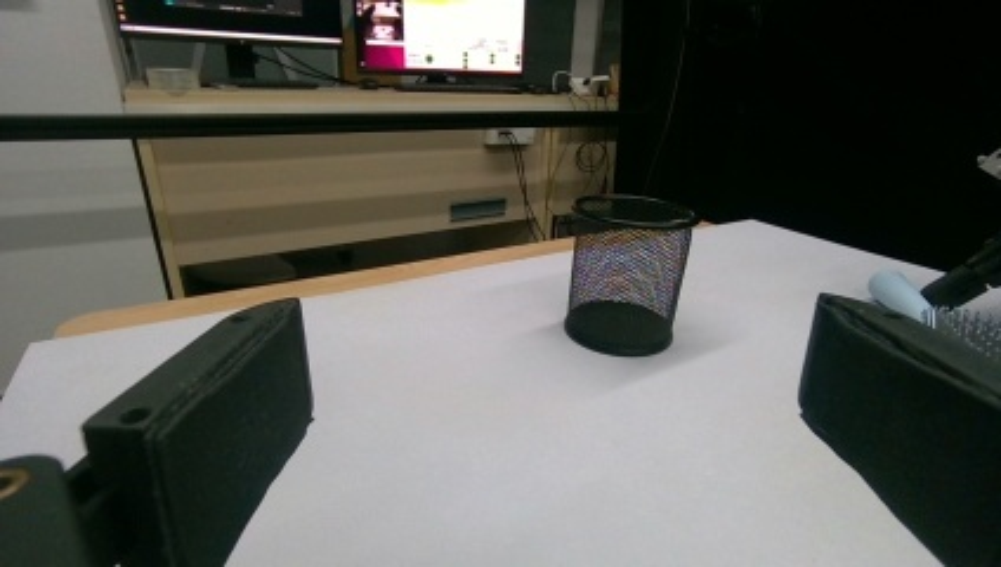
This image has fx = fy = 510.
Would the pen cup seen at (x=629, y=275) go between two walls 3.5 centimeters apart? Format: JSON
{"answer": false}
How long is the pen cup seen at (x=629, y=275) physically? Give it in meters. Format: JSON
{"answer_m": 0.127}
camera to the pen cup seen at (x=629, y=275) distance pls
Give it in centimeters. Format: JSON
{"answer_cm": 34.8}
